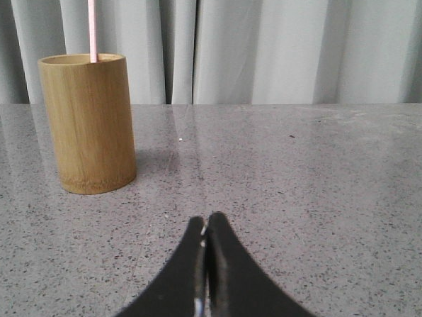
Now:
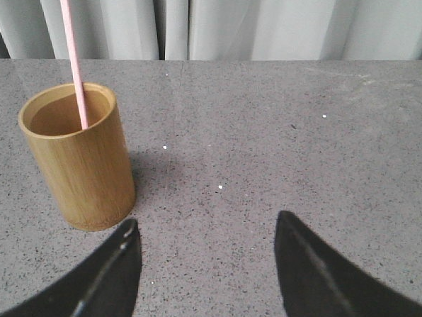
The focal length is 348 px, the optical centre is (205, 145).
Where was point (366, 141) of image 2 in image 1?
[364, 144]
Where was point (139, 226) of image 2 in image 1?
[138, 191]
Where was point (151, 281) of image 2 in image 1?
[146, 226]
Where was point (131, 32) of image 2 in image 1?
[142, 78]
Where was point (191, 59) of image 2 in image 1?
[195, 103]
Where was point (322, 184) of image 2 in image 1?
[323, 167]
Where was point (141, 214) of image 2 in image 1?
[141, 184]
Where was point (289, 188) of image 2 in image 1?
[290, 170]
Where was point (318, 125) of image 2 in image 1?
[315, 135]
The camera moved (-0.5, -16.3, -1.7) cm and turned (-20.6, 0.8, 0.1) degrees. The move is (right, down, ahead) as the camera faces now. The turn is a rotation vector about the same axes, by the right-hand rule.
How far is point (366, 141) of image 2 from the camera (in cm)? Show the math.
Same point in image 1: (364, 144)
Lens distortion: small
Without the rotation = (364, 144) rotated by (20.6, -0.8, -0.1) degrees = (369, 13)
Disparity in y = 13 - 141 = -128 px
Pixels from centre = 13 - 145 = -132 px
Depth = (focal length × move down - pixels from centre × move ahead) / disparity = (348 × (-16.3) - (-132) × (-1.7)) / (-128) = (-5672.4 - 224.4) / (-128) = -5896.8 / (-128) = 46.1 cm
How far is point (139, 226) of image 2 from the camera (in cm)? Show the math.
Same point in image 1: (138, 191)
Lens distortion: small
Without the rotation = (138, 191) rotated by (20.6, -0.8, -0.1) degrees = (132, 64)
Disparity in y = 64 - 226 = -162 px
Pixels from centre = 64 - 145 = -81 px
Depth = (focal length × move down - pixels from centre × move ahead) / disparity = (348 × (-16.3) - (-81) × (-1.7)) / (-162) = (-5672.4 - 137.7) / (-162) = -5810.1 / (-162) = 35.9 cm
